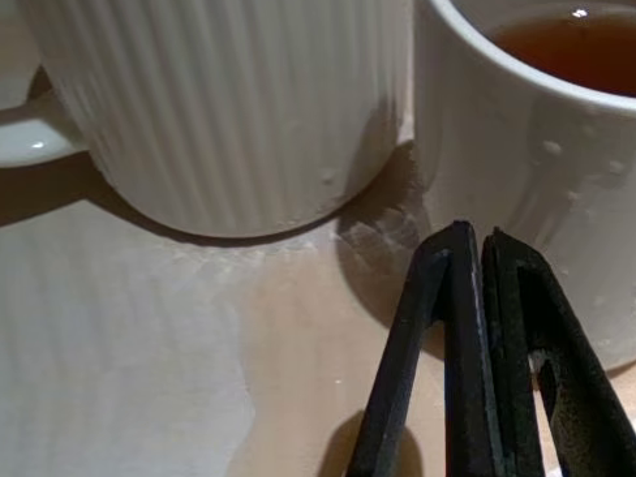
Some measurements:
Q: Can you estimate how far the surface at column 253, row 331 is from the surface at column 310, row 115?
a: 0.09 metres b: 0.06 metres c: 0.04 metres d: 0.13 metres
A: b
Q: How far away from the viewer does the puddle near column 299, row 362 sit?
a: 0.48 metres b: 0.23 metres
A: b
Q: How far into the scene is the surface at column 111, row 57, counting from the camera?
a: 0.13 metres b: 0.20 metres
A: b
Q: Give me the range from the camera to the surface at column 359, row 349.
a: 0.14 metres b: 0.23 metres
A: b
